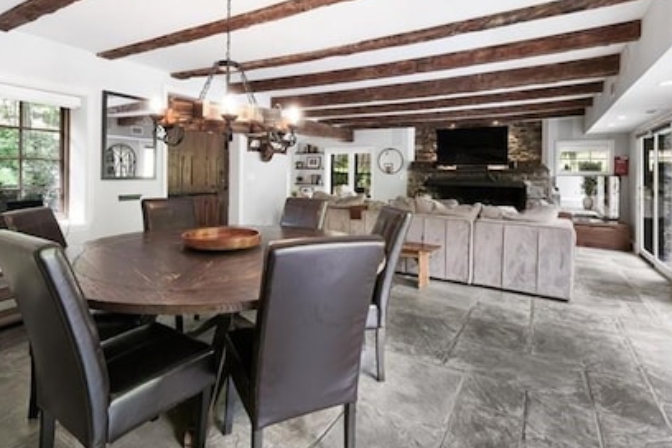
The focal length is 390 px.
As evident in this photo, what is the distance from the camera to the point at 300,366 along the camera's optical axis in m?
1.45

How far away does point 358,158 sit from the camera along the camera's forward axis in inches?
343

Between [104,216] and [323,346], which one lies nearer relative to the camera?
[323,346]

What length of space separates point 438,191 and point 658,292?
13.9 feet

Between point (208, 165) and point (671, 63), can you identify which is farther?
point (208, 165)

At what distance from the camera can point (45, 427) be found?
1.56m

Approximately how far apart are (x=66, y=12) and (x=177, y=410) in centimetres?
278

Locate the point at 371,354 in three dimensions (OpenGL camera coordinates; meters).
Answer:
(0.23, -0.86, -2.81)

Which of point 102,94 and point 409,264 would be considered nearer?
point 102,94

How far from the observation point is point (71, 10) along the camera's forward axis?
8.44 feet

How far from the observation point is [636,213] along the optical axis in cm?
611

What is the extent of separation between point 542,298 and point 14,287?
414cm

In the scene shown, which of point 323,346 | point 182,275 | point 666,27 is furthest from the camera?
point 666,27

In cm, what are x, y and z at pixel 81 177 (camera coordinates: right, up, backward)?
(-248, 48, -368)

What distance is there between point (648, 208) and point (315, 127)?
5.23 meters

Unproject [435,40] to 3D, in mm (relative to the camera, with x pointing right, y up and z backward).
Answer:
(803, 1506, -3015)

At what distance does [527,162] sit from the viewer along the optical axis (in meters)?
7.48

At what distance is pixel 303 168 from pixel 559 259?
6.19 metres

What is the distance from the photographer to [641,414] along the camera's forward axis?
218 cm

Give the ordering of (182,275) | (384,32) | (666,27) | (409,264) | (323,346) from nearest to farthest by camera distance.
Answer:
(323,346) → (182,275) → (666,27) → (384,32) → (409,264)

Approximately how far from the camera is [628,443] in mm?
1957

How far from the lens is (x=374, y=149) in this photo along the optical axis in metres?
8.40

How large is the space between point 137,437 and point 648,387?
2.76 metres
